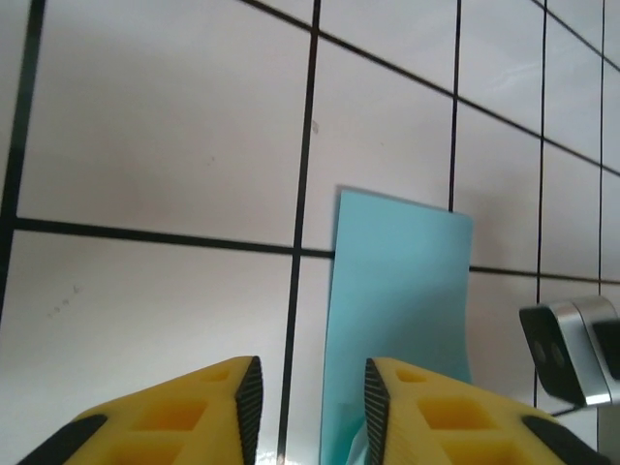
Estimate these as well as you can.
Going by depth from the camera, is the paper at <402, 291> the nearer one relative to the point at <132, 165>? no
depth from camera for the point at <482, 258> 23 cm
Depth difference? the point at <330, 422> vs. the point at <14, 257>. 6 cm
